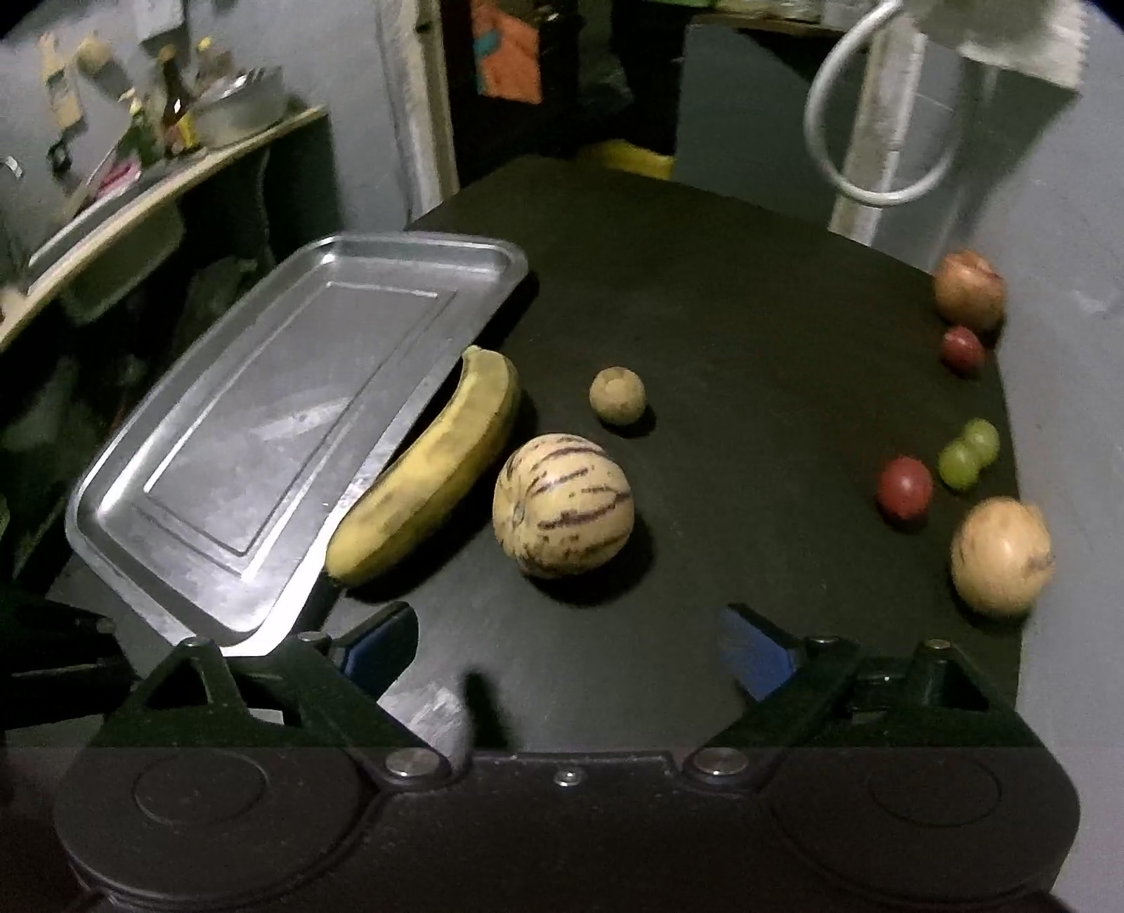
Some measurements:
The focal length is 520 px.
Query: To get the small red fruit at column 963, row 350 more centred, should the arm rotate the camera a bit left?
[1] yes
[2] no
Result: 2
Query: If your gaze crosses the photo side to side and lands on the small brown fruit at column 615, row 396 later than the tan round fruit at column 1000, row 555, which edge is it heading toward, left or right?
[1] right
[2] left
Result: 2
Query: If this photo were rotated 90 degrees counterclockwise, would the apple-like fruit at column 969, row 291 end up below or above the striped melon?
[1] below
[2] above
Result: 2
Query: To reach the striped melon starting at the tan round fruit at column 1000, row 555, which would be the wrong way to move in the image, right or left?
[1] left
[2] right
Result: 2
Query: If we keep only the pixel columns to the left of the small red fruit at column 963, row 350's center, is the small brown fruit at column 615, row 396's center kept?
[1] no
[2] yes
Result: 2
Query: To get the apple-like fruit at column 969, row 291 more centred, should the arm rotate the camera a bit right?
[1] no
[2] yes
Result: 2
